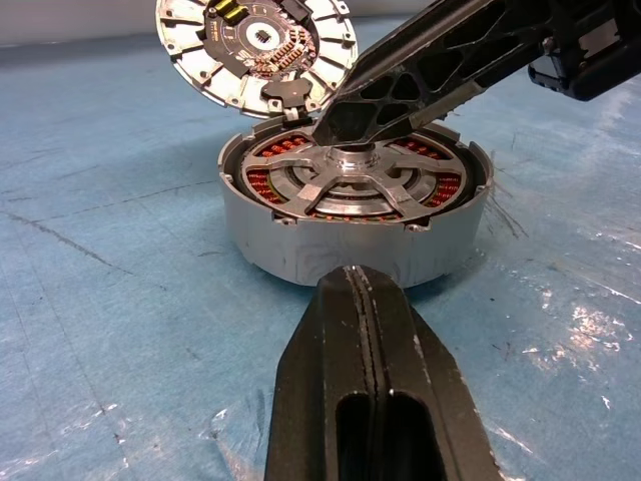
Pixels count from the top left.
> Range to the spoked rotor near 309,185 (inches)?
5 in
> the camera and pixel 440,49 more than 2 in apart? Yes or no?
yes
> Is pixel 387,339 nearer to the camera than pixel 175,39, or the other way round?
pixel 387,339
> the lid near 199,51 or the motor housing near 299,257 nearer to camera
the motor housing
